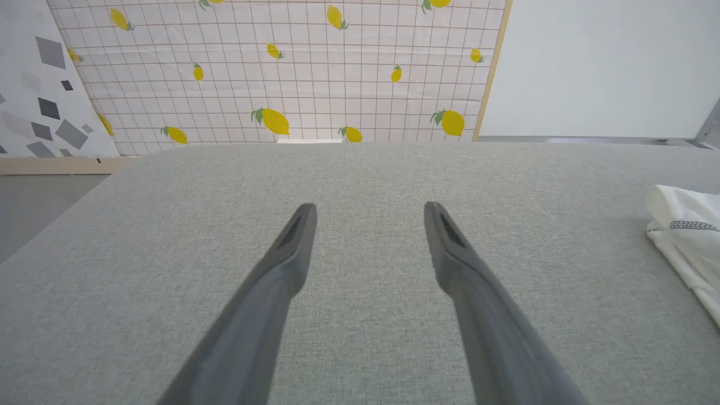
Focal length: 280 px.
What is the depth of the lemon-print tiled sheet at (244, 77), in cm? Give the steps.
Physical span ≈ 125.2 cm
Edges: (81, 77), (486, 77)
Span in the image = 486 - 81 = 405 px
Depth = focal length * physical span / span in the image = 280 * 125.2 / 405 = 86.6 cm
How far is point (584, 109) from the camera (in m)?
1.097
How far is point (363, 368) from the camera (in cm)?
16.5
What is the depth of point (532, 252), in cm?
23.3
